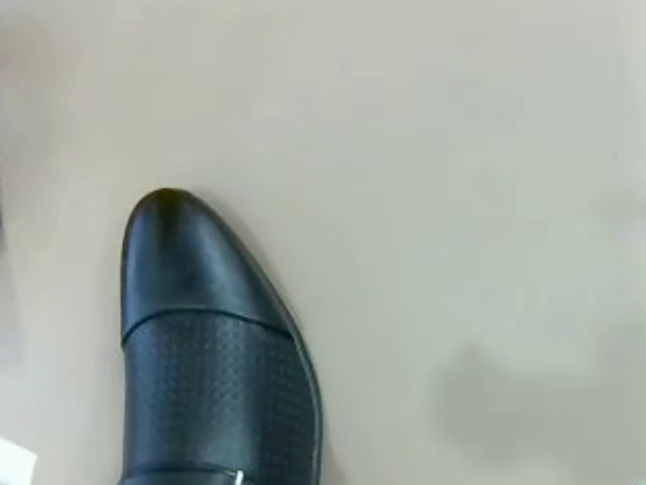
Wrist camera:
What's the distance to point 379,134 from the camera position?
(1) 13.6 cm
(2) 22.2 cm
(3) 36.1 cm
3
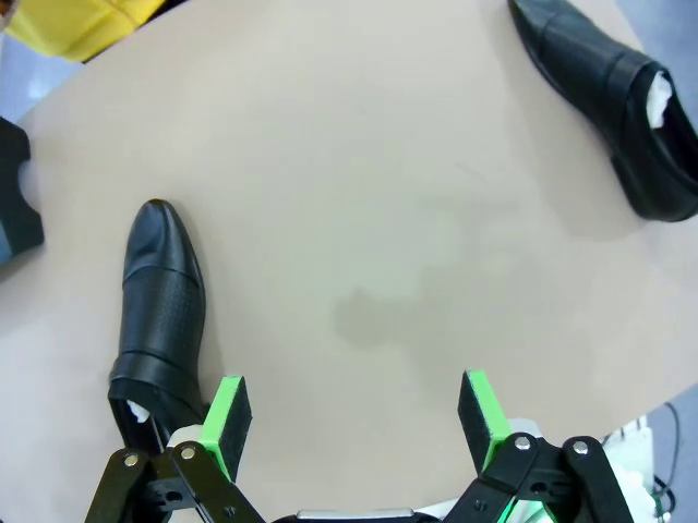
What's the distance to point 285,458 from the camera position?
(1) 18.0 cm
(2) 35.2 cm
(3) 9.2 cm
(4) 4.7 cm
2
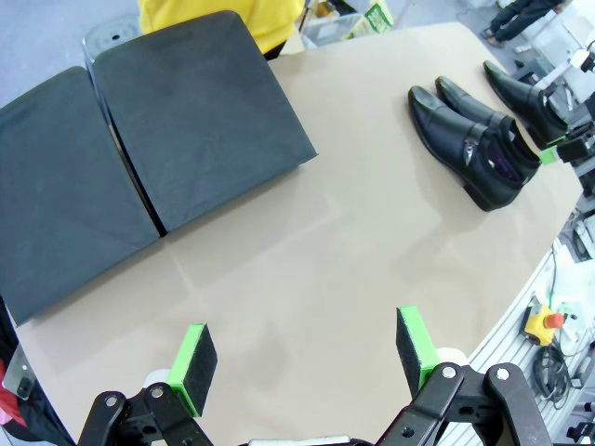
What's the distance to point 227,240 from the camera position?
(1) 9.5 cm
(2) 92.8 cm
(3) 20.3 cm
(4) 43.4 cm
4
